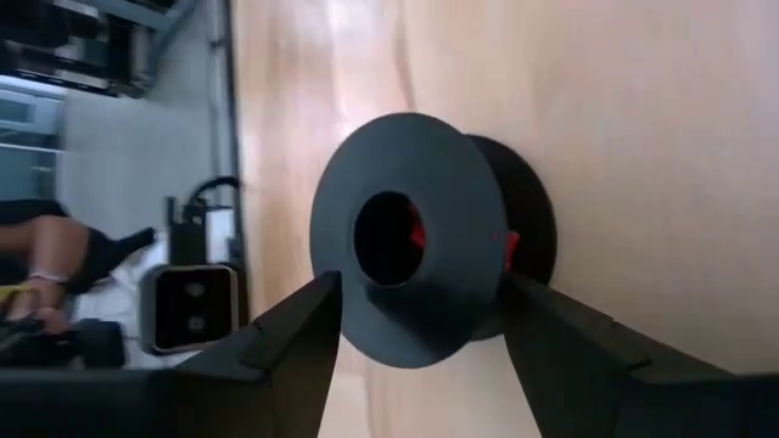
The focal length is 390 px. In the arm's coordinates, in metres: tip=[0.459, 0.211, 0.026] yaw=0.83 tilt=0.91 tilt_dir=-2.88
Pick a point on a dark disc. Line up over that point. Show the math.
Dark disc: at (420, 291)
Going straight down, the gripper lands at: (426, 282)
Offset right in the image ~ 0.007 m
Offset up in the image ~ -0.002 m
Image right, in the arm's axes = (cos(yaw), sin(yaw)) = (cos(0.83), sin(0.83)) = (0.675, 0.738)
Image up, in the arm's axes = (-sin(yaw), cos(yaw)) = (-0.738, 0.675)
Move = offset right * image right + offset up * image up = 0.007 * (0.675, 0.738) + (-0.002) * (-0.738, 0.675) = (0.006, 0.004) m
Goal = tip + move = (0.459, 0.211) + (0.006, 0.004) = (0.465, 0.215) m
Distance to move = sqrt(0.006**2 + 0.004**2) = 0.007 m
Lined up already (within 0.02 m)? 0.007 < 0.02, so yes
